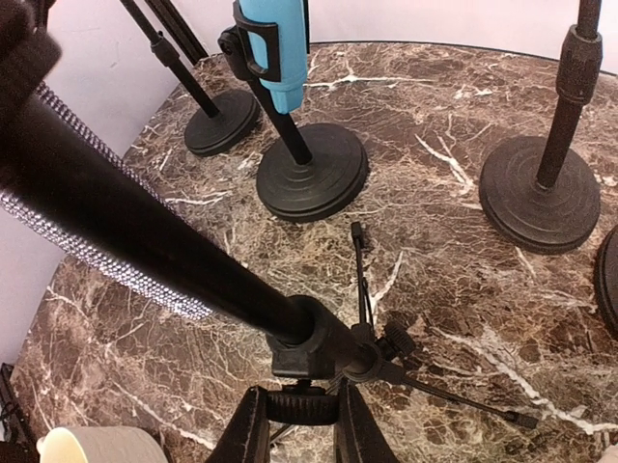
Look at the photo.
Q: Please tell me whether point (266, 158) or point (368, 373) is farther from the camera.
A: That's point (266, 158).
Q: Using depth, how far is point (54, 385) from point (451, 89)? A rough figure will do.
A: Roughly 609 mm in a straight line.
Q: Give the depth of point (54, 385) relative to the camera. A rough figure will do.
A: Looks like 325 mm.
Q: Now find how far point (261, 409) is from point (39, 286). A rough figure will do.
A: Around 585 mm.
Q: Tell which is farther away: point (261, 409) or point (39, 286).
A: Point (39, 286).
